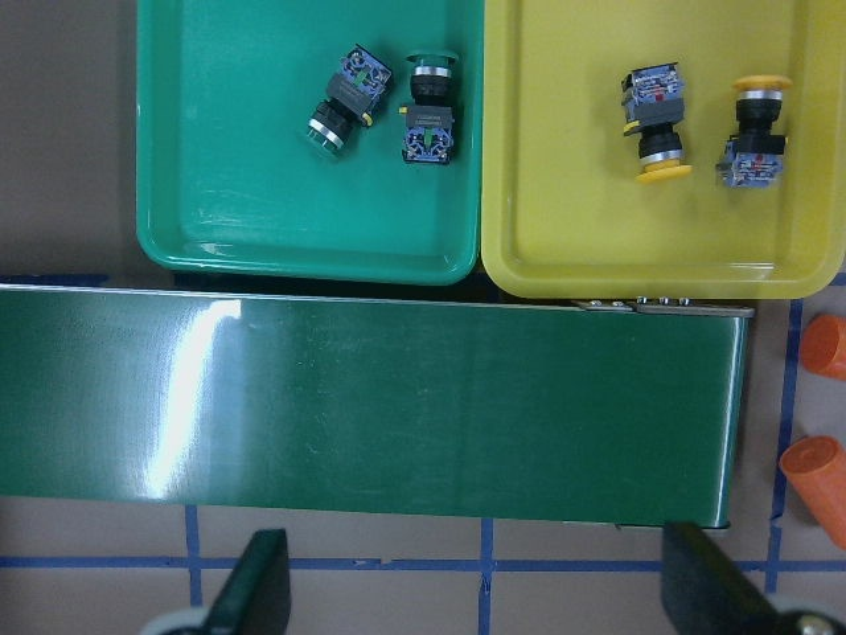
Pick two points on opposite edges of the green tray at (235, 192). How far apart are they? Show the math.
Real size: about 24.7 cm
Edges: (138, 142), (480, 142)
Apparent size = 480 - 138 = 342 px
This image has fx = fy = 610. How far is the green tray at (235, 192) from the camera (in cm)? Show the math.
Depth = focal length * real size / apparent size = 610 * 24.7 / 342 = 44.1 cm
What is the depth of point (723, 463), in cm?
42.4
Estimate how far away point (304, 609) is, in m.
0.51
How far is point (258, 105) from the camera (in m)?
0.46
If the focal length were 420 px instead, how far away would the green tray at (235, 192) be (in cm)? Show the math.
Depth = focal length * real size / apparent size = 420 * 24.7 / 342 = 30.3 cm
